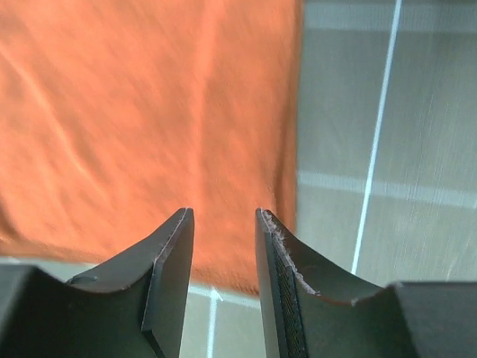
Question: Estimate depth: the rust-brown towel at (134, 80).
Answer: ~275 mm

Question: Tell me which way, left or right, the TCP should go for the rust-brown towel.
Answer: left

